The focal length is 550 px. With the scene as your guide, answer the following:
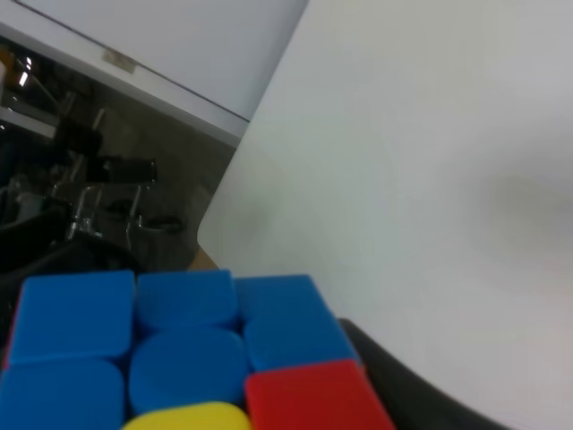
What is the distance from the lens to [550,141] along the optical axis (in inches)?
11.39

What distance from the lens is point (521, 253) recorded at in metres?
0.284

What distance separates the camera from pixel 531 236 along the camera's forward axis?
282 mm

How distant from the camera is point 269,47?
0.657 meters

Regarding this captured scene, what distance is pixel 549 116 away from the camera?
11.58 inches

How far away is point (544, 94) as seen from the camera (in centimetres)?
30.0

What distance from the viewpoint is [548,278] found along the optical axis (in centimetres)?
26.8

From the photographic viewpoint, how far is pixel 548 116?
0.295 meters
